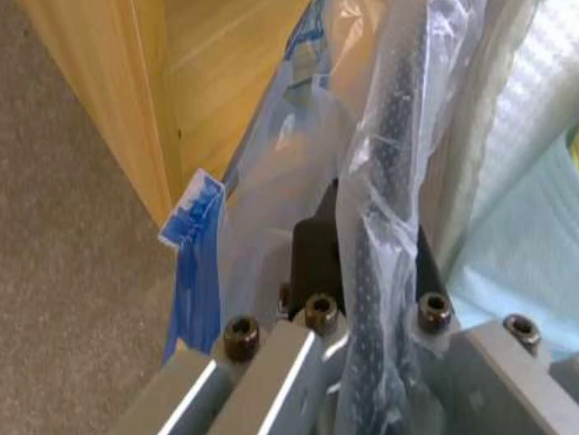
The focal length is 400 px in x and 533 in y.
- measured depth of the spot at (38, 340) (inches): 17
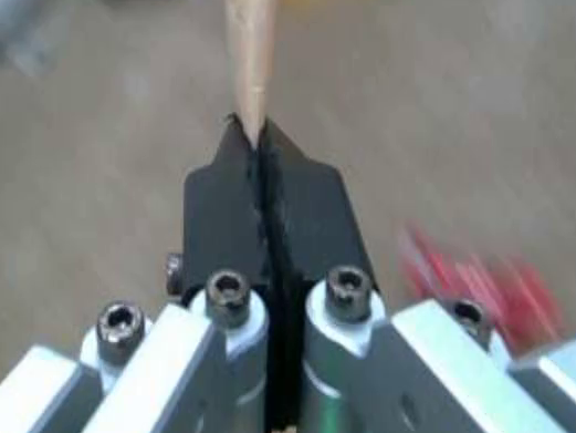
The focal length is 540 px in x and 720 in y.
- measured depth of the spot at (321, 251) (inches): 4
